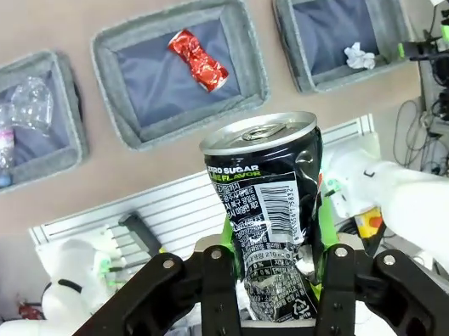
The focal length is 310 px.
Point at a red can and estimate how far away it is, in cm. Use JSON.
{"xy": [211, 75], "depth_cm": 55.3}
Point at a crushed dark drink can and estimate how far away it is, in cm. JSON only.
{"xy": [262, 159], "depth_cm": 11.0}
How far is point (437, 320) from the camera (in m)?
0.07
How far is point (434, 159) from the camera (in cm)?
201.1
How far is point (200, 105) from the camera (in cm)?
59.7
